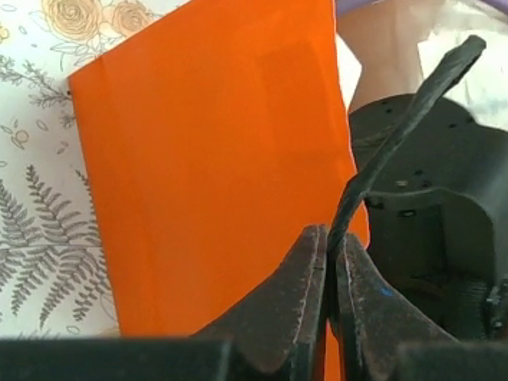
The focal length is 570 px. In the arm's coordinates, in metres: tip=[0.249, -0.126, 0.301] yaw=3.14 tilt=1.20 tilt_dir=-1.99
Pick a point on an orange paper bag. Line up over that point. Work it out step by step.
Orange paper bag: pixel (213, 125)
Where the gripper would land: (8, 248)
Offset right in the picture ≈ 0.026 m
Offset up in the picture ≈ 0.052 m
Picture right, in the arm's axes = (cos(yaw), sin(yaw)) = (cos(3.14), sin(3.14)) = (-1.000, 0.002)
Picture up, in the arm's axes = (-sin(yaw), cos(yaw)) = (-0.002, -1.000)
Move = offset right × picture right + offset up × picture up = 0.026 × (-1.000, 0.002) + 0.052 × (-0.002, -1.000) = (-0.026, -0.052) m
Goal = tip + move = (0.249, -0.126) + (-0.026, -0.052) = (0.223, -0.178) m
Length of the move = √((-0.026)² + (-0.052)²) = 0.058 m
Already lined up (within 0.02 m)? 0.058 ≥ 0.02, so no
